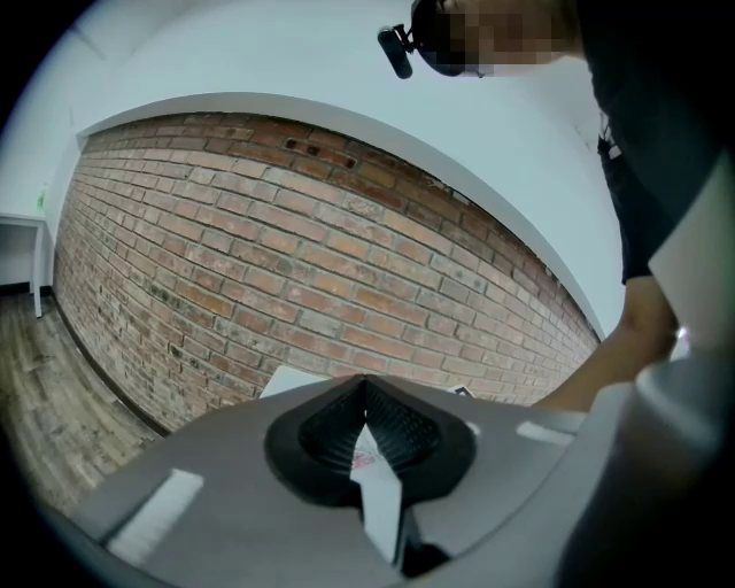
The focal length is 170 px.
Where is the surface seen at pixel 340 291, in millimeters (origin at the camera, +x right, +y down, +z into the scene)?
(-69, -6, 461)

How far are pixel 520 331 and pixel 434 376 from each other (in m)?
0.454

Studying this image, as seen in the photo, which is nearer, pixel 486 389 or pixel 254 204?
pixel 254 204

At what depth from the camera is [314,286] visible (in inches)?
17.67

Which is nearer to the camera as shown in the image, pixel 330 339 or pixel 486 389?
pixel 330 339

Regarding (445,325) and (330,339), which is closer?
(330,339)

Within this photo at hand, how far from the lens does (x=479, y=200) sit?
1.400 ft

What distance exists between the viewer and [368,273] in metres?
0.468

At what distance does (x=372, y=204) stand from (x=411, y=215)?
11.8 centimetres

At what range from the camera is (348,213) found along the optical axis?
443 mm

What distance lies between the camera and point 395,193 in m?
0.456

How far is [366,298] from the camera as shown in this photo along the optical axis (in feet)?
1.556

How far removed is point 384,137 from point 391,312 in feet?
1.541

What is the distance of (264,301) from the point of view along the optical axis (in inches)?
16.96

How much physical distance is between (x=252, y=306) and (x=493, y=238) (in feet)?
2.646

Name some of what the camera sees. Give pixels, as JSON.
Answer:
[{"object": "small white red-printed packet", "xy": [374, 473]}]

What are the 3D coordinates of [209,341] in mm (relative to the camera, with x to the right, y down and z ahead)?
(-476, 148, 411)

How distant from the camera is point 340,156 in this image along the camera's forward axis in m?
0.420
